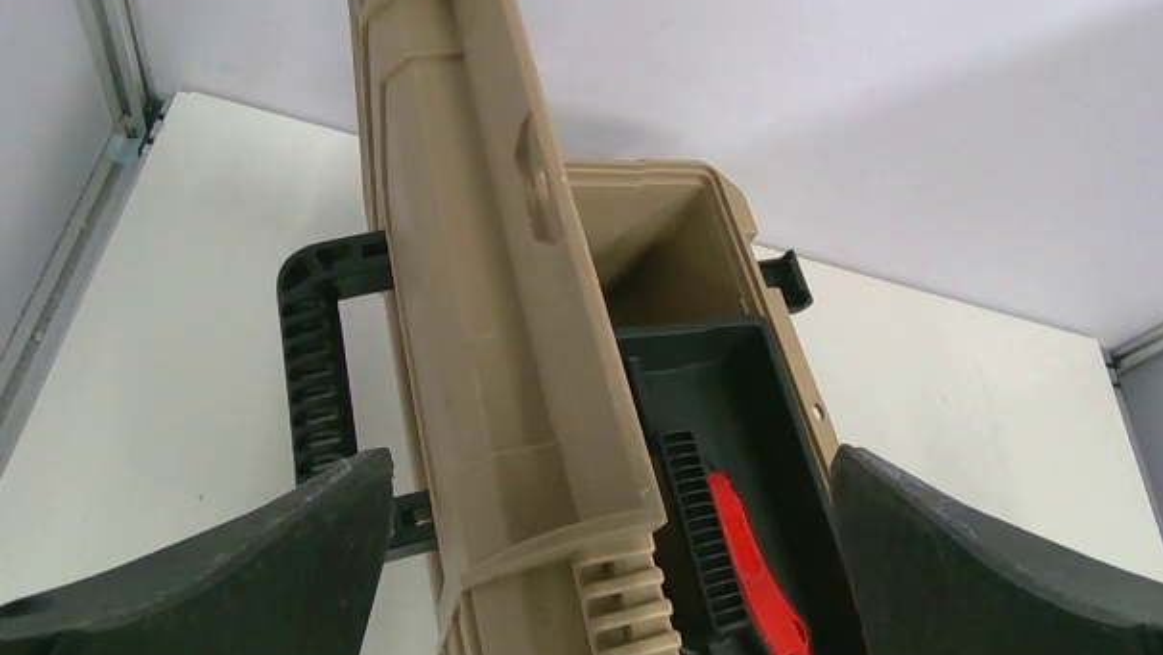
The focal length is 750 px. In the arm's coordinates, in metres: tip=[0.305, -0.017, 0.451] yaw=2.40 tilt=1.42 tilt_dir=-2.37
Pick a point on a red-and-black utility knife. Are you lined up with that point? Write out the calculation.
Red-and-black utility knife: at (778, 623)
Where the gripper would land, going straight down: (611, 464)
Gap right in the image ~ 0.213 m
Gap up in the image ~ 0.041 m, after correcting for the viewing angle (in raw pixels, the point is below the landing spot)
Image right, in the arm's axes = (cos(yaw), sin(yaw)) = (cos(2.40), sin(2.40)) = (-0.737, 0.675)
Image up, in the arm's axes = (-sin(yaw), cos(yaw)) = (-0.675, -0.737)
Move = gap right * image right + gap up * image up = 0.213 * (-0.737, 0.675) + 0.041 * (-0.675, -0.737) = (-0.185, 0.114) m
New position = tip + move = (0.305, -0.017) + (-0.185, 0.114) = (0.120, 0.097) m
Length of the move = sqrt((-0.185)**2 + 0.114**2) = 0.217 m
Lined up (within 0.02 m)? 0.217 >= 0.02, so no
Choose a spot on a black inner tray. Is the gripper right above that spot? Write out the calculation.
Black inner tray: at (711, 379)
Where the gripper would land, going straight down: (611, 464)
Gap right in the image ~ 0.183 m
Gap up in the image ~ 0.216 m
Image right, in the arm's axes = (cos(yaw), sin(yaw)) = (cos(2.40), sin(2.40)) = (-0.737, 0.675)
Image up, in the arm's axes = (-sin(yaw), cos(yaw)) = (-0.675, -0.737)
Move = gap right * image right + gap up * image up = 0.183 * (-0.737, 0.675) + 0.216 * (-0.675, -0.737) = (-0.281, -0.036) m
New position = tip + move = (0.305, -0.017) + (-0.281, -0.036) = (0.024, -0.053) m
Length of the move = sqrt((-0.281)**2 + (-0.036)**2) = 0.283 m
Lined up (within 0.02 m)? 0.283 >= 0.02, so no
